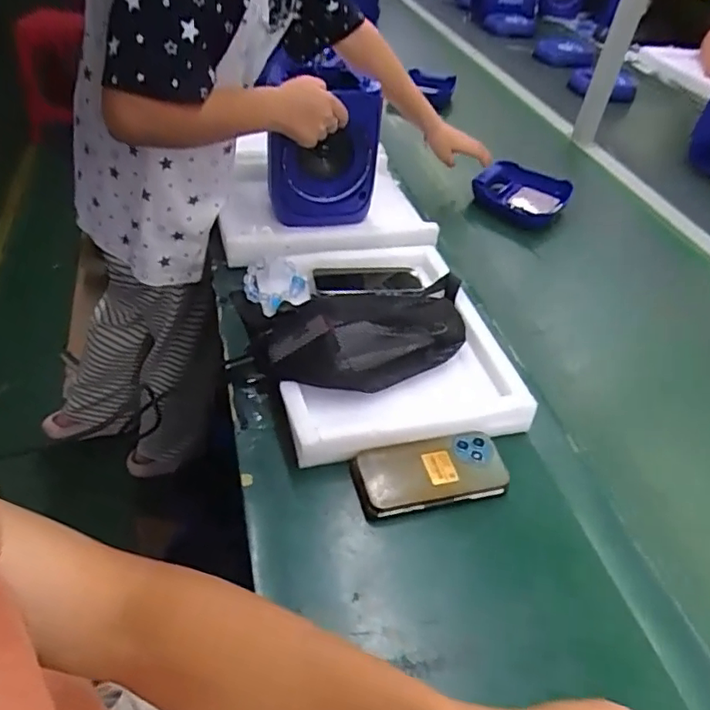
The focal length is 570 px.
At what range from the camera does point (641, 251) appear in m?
1.067

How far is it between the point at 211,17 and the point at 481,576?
68.0 cm

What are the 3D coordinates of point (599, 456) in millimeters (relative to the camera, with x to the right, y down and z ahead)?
(457, 190, 1073)

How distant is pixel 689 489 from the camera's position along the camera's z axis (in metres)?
0.984

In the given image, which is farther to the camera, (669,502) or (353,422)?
(669,502)

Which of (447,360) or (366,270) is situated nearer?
(447,360)

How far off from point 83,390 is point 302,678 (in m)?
1.207

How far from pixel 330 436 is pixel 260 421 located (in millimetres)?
115

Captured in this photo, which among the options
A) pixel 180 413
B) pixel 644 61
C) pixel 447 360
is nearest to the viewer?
pixel 447 360

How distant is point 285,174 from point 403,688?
76.9cm

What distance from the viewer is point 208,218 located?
3.036 feet

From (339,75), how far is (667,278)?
2.135ft

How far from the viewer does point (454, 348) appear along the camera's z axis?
0.742 meters

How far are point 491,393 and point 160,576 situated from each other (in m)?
0.444

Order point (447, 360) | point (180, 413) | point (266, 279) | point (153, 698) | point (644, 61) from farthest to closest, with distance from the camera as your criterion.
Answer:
point (644, 61)
point (180, 413)
point (266, 279)
point (447, 360)
point (153, 698)

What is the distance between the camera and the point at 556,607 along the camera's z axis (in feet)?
1.798

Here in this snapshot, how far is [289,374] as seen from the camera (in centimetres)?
68.6

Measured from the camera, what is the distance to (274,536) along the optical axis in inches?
23.15

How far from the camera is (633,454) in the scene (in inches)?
40.78

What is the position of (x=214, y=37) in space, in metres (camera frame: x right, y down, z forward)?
(-0.165, -0.373, 0.678)

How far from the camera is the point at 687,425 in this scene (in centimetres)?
97.3

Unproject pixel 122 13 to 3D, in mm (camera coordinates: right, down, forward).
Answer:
(-252, -370, 625)

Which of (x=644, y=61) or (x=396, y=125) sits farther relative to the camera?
(x=644, y=61)
